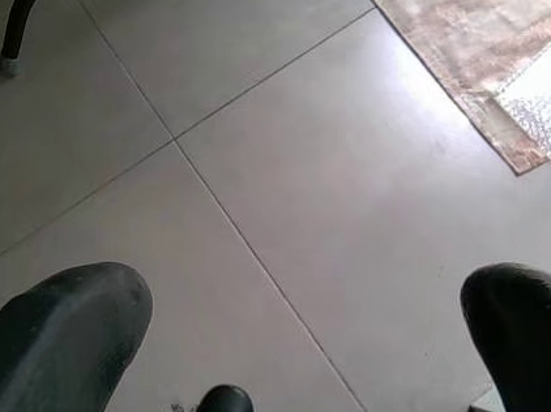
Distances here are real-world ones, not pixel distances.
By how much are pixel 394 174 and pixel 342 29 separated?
22.6 centimetres

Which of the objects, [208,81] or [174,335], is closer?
[174,335]

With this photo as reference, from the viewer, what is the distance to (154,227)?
69.9 cm

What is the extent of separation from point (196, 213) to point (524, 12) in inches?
20.95

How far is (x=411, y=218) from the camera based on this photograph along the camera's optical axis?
0.687 meters

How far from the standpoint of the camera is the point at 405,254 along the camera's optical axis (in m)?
0.675

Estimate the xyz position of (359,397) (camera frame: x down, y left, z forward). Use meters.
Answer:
(0.233, -0.102, 0.632)

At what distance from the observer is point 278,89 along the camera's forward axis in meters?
0.744

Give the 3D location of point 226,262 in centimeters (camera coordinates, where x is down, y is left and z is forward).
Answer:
(7.4, 6.3, 68.2)

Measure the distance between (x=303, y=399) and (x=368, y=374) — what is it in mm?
85

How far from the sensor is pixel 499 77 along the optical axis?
2.391ft

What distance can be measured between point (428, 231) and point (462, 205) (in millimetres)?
56

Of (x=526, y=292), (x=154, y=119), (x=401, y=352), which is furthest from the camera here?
(x=154, y=119)

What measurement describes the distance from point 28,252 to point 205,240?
24.4 centimetres

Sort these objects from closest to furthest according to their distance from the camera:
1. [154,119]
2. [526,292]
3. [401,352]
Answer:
[526,292] < [401,352] < [154,119]

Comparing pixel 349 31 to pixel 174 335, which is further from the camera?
pixel 349 31

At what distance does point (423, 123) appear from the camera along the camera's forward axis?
72.0 centimetres

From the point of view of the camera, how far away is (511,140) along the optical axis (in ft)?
2.308

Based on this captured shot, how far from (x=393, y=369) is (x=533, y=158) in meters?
0.328

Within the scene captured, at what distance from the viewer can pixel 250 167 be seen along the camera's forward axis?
715mm

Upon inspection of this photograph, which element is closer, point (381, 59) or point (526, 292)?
point (526, 292)

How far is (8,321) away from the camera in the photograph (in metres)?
0.067

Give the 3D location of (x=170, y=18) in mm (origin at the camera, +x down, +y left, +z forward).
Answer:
(-275, 155, 786)
